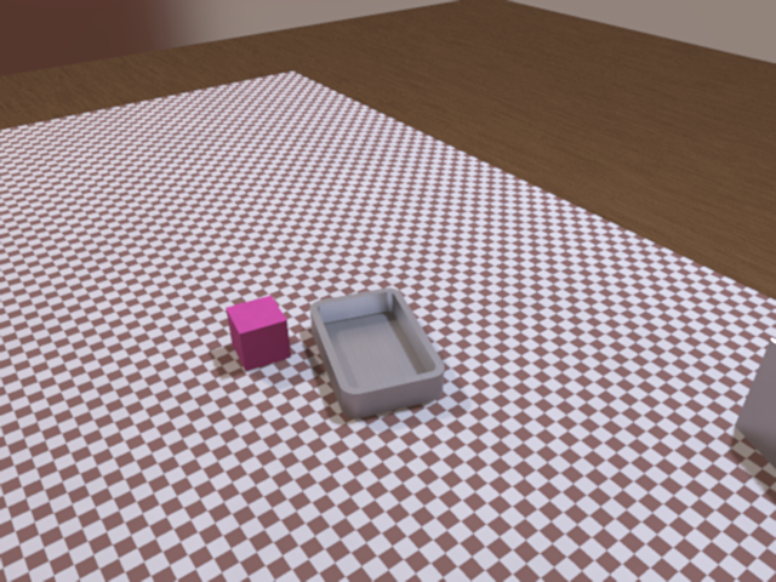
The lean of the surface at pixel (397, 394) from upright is 0 degrees.
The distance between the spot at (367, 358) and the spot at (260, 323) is 7.9 centimeters.
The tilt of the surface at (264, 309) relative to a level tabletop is 0 degrees.
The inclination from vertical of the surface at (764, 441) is 0 degrees.
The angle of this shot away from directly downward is 55 degrees.
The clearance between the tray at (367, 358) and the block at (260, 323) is 2.0 centimeters.
